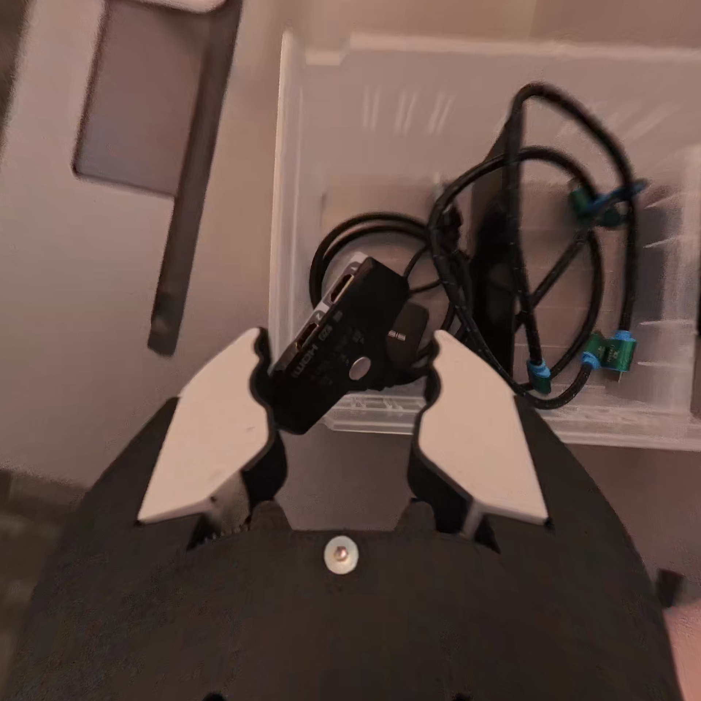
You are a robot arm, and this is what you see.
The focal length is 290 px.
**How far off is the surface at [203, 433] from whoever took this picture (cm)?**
7.7 centimeters.

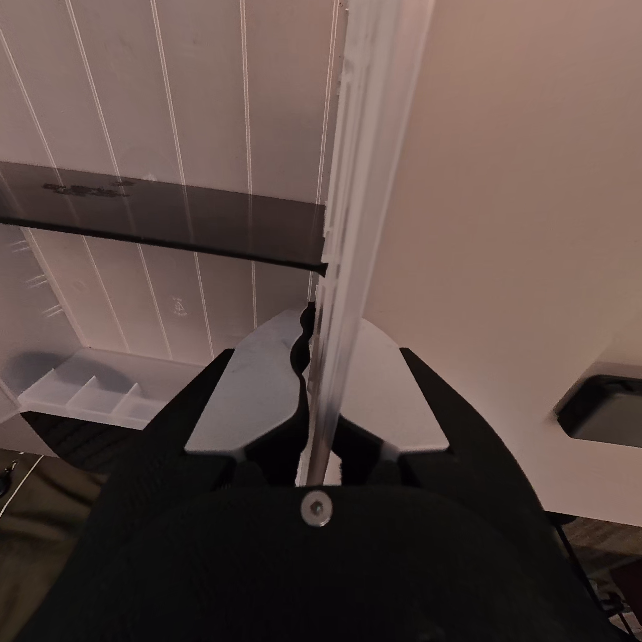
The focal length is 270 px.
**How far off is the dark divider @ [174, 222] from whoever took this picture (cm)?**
9.4 centimeters.

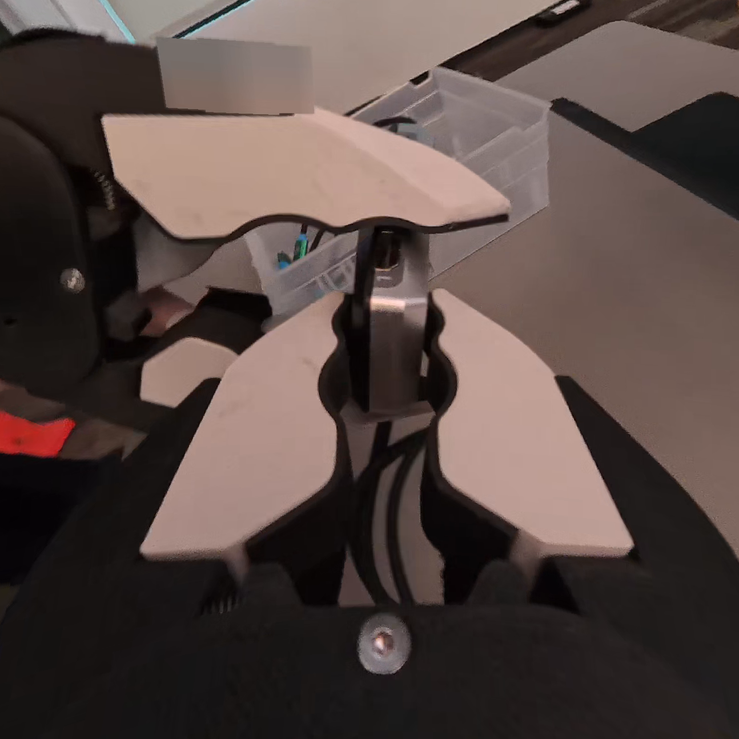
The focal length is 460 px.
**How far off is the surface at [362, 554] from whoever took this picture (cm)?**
31.0 centimeters.

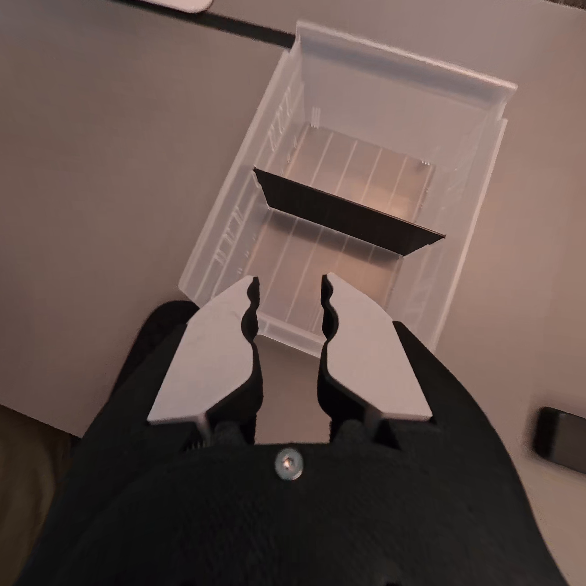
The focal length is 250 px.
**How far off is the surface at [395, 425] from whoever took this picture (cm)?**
6.1 centimeters.

